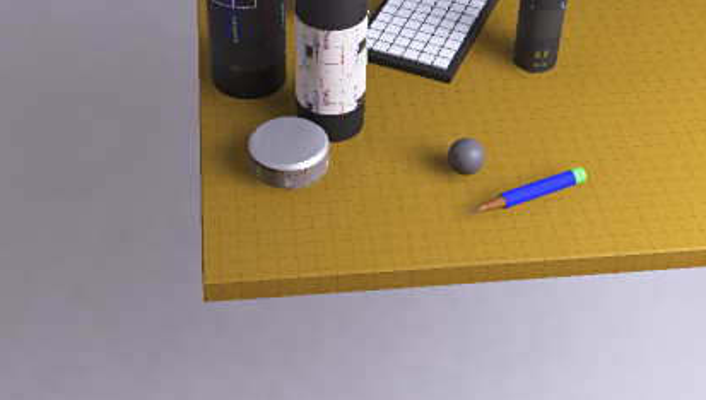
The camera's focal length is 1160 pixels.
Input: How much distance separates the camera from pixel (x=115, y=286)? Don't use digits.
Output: seven feet
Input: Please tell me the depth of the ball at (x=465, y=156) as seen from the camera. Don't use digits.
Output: four feet
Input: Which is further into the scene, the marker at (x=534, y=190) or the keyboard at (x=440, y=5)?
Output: the keyboard
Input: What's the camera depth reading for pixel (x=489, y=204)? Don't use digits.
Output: four feet
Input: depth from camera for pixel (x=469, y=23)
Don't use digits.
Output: five feet
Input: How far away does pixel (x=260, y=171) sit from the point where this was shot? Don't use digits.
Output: four feet
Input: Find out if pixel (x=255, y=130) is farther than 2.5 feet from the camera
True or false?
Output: true
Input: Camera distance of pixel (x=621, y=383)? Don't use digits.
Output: seven feet
